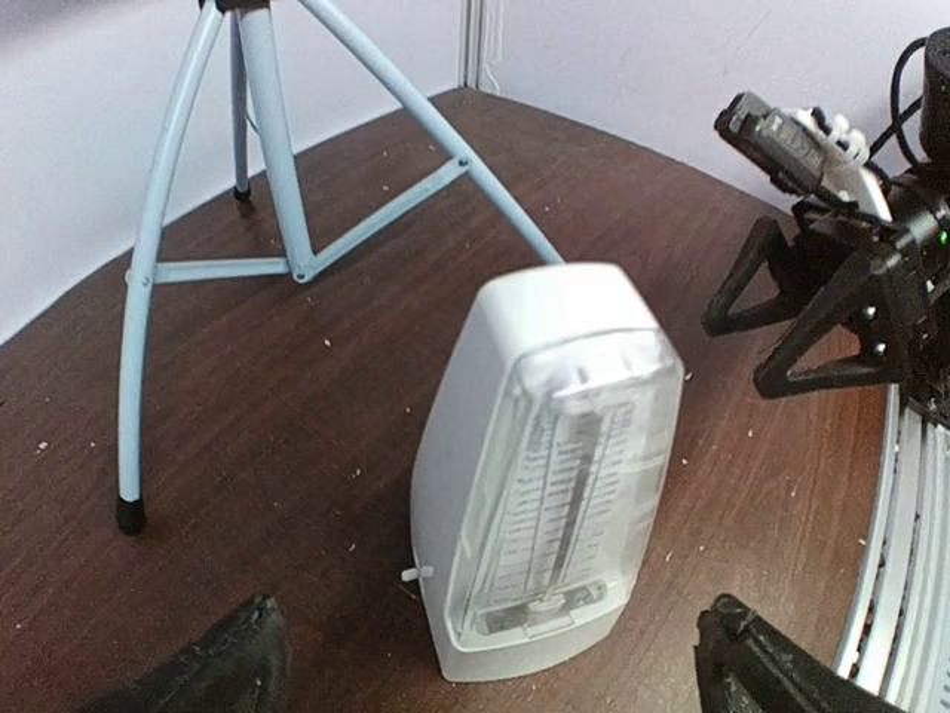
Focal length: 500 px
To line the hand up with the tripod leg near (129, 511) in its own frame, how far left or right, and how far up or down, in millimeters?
217 left / 88 down

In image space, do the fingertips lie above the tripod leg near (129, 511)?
no

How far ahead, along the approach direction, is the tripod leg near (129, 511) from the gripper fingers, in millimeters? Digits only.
119

